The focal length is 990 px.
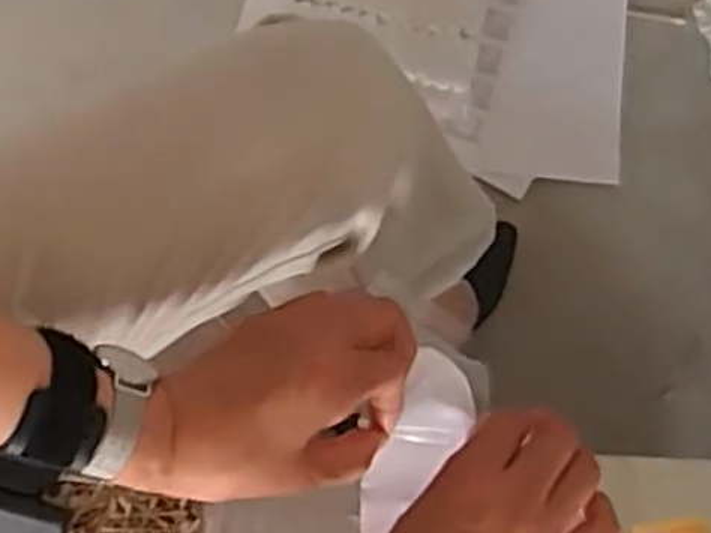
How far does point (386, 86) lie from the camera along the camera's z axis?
0.508m

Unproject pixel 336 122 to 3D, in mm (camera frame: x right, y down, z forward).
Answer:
(-10, -73, 502)

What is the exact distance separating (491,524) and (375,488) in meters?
0.097

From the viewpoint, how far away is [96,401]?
1.365 ft

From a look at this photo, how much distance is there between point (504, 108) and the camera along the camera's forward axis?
1031 mm

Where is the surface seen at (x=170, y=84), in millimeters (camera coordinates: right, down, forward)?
(-91, -90, 488)

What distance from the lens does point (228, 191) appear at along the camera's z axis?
49.3cm

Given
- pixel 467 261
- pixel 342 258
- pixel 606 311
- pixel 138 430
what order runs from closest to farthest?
pixel 138 430 → pixel 342 258 → pixel 467 261 → pixel 606 311

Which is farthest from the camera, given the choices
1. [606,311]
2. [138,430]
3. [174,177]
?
[606,311]

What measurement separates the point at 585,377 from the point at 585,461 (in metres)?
0.527

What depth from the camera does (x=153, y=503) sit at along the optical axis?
950 millimetres

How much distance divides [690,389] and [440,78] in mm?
383

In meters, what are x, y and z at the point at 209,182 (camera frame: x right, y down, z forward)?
(-0.072, -0.041, 0.488)

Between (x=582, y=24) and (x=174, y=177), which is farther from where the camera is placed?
(x=582, y=24)

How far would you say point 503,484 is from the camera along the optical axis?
0.443 m

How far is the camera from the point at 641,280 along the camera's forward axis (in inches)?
38.87

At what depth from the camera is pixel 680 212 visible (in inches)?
39.68

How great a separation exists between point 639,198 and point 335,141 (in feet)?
1.928

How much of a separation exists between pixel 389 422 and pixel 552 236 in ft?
1.772

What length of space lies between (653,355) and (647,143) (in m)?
0.227

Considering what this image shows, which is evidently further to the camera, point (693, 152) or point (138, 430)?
point (693, 152)

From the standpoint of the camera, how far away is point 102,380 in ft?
1.387
